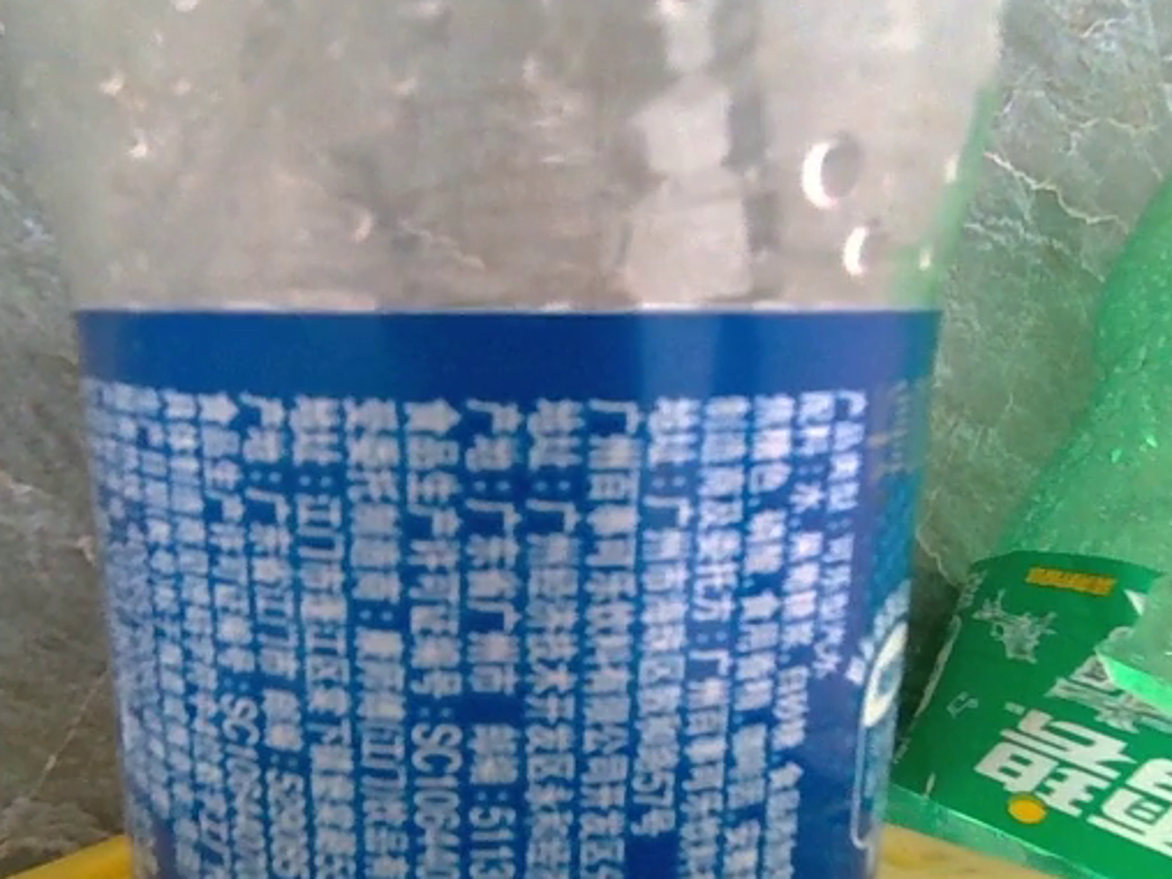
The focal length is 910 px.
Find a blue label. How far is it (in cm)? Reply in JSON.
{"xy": [509, 616], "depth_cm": 4.9}
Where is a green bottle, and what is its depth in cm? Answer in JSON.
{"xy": [1152, 486], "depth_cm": 9.6}
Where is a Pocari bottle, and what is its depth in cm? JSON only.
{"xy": [505, 290], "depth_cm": 4.7}
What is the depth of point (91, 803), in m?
0.089
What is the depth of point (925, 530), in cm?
12.6
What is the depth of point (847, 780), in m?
0.058
